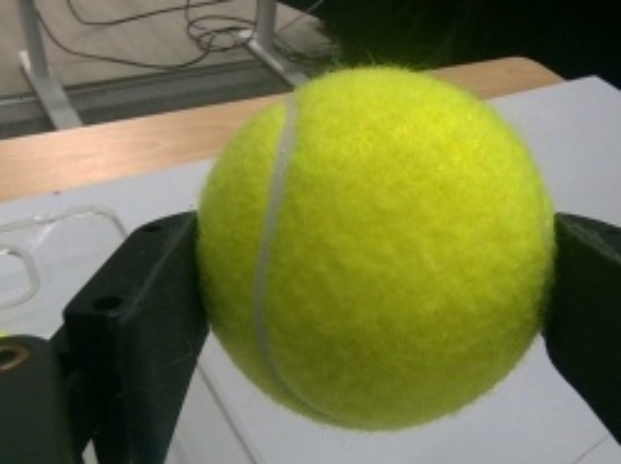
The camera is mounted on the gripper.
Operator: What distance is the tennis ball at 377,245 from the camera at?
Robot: Roughly 8.4 centimeters.
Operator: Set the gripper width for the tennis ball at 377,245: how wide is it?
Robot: Around 6.4 centimeters, I'd say.
